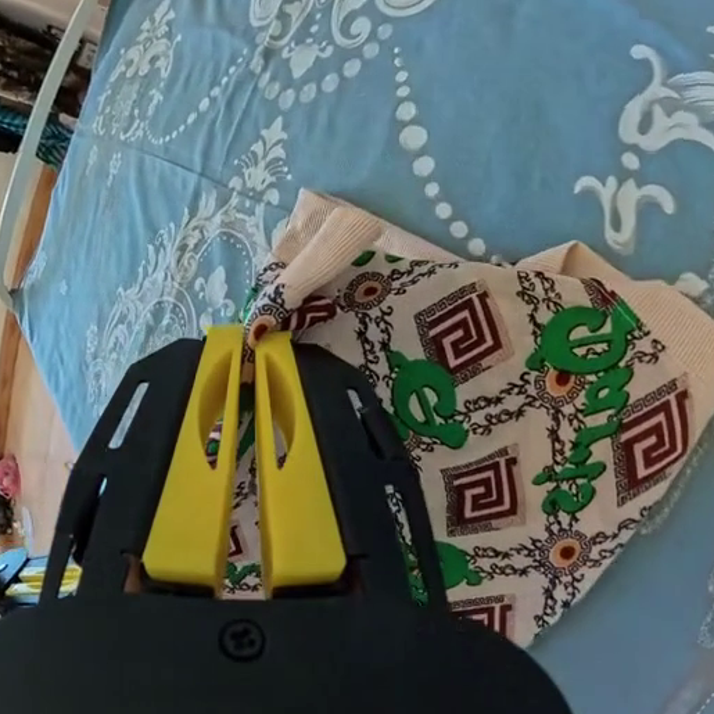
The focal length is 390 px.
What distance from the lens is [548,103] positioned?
214 mm

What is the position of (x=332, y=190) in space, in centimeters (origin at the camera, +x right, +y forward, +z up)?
(-1.5, 29.2, 13.0)

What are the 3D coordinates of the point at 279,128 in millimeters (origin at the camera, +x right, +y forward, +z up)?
(-62, 323, 214)

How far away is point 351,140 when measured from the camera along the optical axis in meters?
0.28

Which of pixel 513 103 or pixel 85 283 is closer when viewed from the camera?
pixel 513 103

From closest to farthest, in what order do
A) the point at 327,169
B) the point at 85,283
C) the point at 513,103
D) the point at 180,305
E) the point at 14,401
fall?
the point at 513,103 → the point at 327,169 → the point at 180,305 → the point at 85,283 → the point at 14,401

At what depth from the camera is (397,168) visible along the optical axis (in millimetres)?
266

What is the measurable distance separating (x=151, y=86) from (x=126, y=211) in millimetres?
220

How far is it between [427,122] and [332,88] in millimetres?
105

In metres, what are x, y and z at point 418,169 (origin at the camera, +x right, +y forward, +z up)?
(0.048, 0.258, 0.128)

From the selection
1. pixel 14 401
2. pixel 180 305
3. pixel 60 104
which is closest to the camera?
pixel 180 305

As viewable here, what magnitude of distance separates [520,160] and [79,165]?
77.5 centimetres

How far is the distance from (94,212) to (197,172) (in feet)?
0.94

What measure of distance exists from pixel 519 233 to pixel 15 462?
14.213 feet

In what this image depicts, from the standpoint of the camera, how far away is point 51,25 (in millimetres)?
1158

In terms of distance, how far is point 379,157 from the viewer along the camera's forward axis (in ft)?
0.90

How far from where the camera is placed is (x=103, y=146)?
525 millimetres

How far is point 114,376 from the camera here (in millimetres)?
433

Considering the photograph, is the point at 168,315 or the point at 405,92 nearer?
the point at 405,92

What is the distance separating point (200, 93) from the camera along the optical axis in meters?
0.39

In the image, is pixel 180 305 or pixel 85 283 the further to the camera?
pixel 85 283

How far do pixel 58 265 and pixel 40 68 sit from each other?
1810 millimetres

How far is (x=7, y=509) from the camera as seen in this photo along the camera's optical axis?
2740 millimetres
